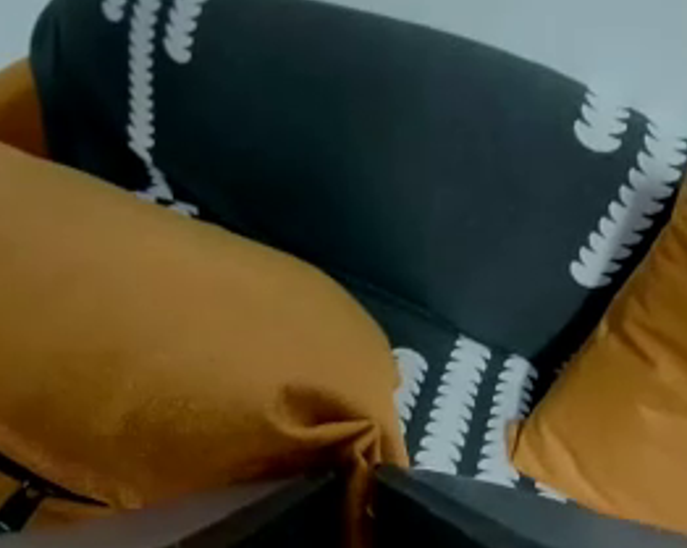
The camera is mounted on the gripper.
The spot at 604,305 further away than the spot at 368,260? -> no
Can you tell how far the spot at 468,253 is from the camera? -> 39.9 cm
What's the as-the-crow-flies distance from the spot at 339,174 to the spot at 368,260? -> 10.8 cm
How far away from the viewer does the spot at 339,174 sit? -> 41.2 cm
Say the depth of the spot at 517,245. -> 37.2 cm
Can you tell how far the spot at 407,132 is from the camera? -> 36.1 cm
